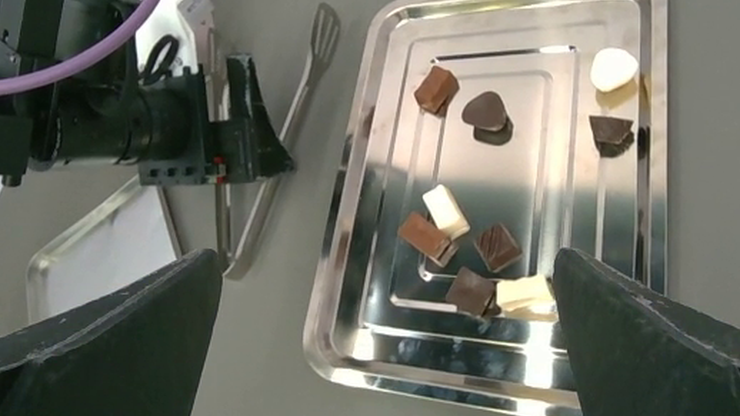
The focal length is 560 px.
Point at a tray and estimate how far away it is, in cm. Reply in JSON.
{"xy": [382, 330], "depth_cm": 42.7}
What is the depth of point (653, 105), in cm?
40.1
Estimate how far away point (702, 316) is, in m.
0.097
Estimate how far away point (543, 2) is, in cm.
48.1
